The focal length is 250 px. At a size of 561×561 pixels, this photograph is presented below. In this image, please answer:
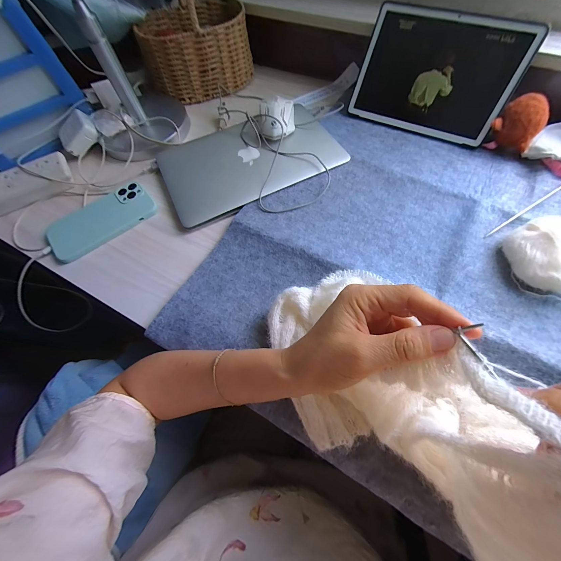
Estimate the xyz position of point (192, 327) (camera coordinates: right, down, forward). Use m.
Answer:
(-0.111, 0.059, 0.320)

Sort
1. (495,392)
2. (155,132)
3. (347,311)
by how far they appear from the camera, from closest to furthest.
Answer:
(495,392) → (347,311) → (155,132)

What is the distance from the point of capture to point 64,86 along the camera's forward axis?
0.475 m

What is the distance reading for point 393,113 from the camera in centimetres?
46.6

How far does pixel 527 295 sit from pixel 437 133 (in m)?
0.311

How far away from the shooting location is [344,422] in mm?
248

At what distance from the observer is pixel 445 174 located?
414mm

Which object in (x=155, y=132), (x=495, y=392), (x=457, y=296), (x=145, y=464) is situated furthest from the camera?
(x=155, y=132)

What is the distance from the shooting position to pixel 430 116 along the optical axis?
44.3 cm

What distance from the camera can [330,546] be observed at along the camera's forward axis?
1.018 feet

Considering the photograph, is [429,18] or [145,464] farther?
[429,18]

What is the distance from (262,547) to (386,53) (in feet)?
2.438

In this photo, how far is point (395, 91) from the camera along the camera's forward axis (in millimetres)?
452

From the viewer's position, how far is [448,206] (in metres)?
0.383

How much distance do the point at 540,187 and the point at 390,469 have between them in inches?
18.11

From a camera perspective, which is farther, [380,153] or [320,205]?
[380,153]

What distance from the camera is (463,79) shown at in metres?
0.407

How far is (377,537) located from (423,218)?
499 millimetres

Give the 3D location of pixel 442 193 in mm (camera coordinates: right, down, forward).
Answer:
(251, -135, 391)

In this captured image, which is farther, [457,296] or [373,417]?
[457,296]

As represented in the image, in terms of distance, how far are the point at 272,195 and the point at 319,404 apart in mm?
307

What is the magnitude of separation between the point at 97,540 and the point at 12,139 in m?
0.642

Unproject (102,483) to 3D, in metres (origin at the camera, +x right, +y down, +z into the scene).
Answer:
(-0.137, 0.156, 0.195)
